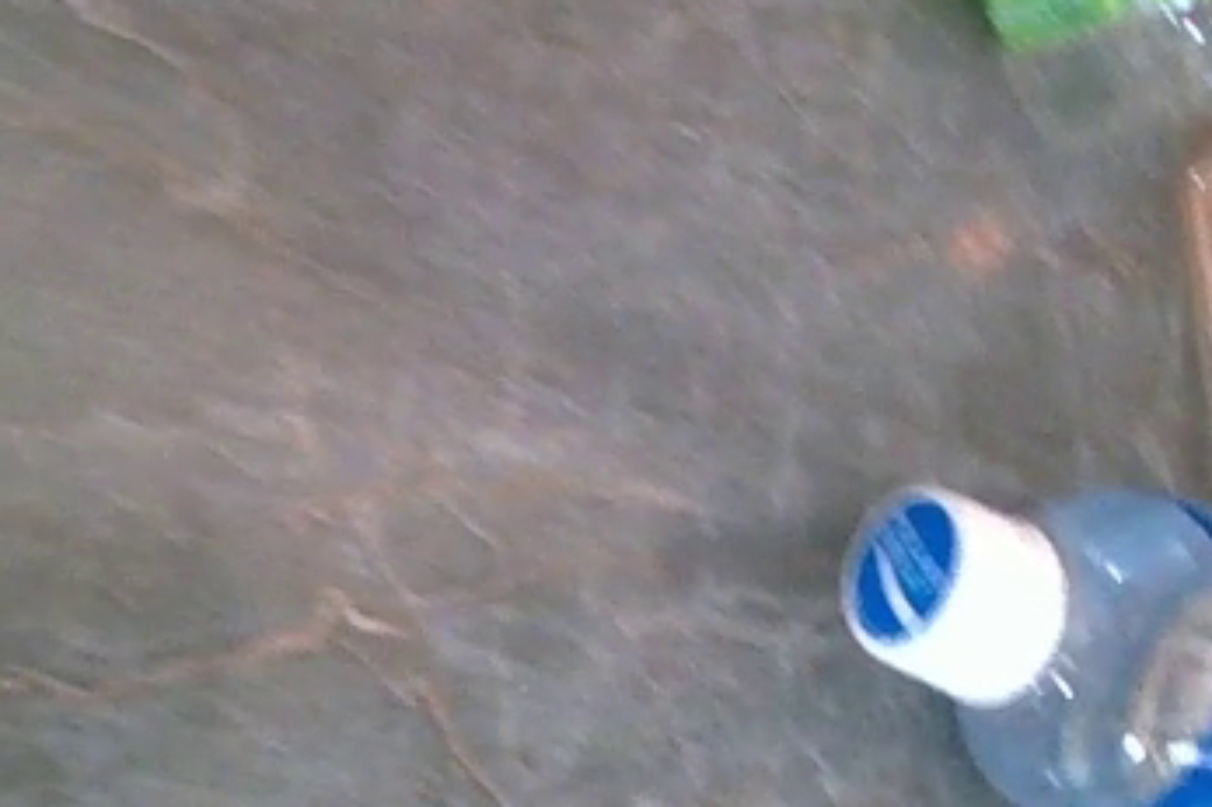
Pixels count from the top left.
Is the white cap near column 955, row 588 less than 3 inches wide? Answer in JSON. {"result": true}
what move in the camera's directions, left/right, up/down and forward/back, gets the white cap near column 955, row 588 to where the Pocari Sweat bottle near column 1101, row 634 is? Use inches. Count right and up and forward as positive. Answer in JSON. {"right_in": 1.1, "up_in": -0.4, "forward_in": 0.5}
